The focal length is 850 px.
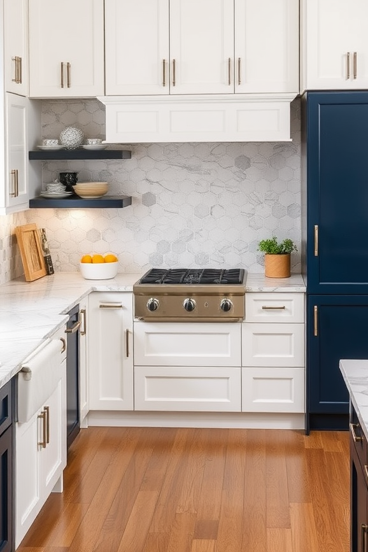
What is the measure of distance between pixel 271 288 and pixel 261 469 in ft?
3.48

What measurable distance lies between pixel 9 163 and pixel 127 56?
3.23ft

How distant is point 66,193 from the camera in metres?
5.35

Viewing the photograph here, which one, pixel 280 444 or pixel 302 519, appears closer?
pixel 302 519

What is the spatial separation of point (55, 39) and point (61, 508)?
2.71 metres

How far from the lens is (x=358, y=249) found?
15.9ft

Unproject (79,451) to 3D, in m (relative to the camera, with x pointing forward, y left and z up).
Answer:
(4.72, 0.57, -0.96)

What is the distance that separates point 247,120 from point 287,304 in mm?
1109

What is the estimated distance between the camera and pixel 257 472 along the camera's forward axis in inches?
172

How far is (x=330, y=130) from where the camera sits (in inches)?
189

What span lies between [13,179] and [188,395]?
1.61m

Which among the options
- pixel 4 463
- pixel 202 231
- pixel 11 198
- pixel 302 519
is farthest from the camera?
pixel 202 231

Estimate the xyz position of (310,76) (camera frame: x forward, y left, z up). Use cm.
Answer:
(478, -71, 112)

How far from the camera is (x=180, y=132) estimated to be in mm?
5047

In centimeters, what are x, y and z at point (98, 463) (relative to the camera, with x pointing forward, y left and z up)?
(450, 45, -98)

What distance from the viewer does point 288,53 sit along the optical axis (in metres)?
4.91

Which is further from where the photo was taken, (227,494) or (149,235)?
(149,235)

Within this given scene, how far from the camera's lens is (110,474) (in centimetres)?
433

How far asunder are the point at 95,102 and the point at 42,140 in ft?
1.44

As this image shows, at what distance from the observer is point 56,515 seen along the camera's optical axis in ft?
12.5

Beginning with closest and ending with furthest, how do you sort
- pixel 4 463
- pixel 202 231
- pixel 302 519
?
pixel 4 463 < pixel 302 519 < pixel 202 231

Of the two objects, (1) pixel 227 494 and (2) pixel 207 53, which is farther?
(2) pixel 207 53

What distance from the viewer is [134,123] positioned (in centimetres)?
507
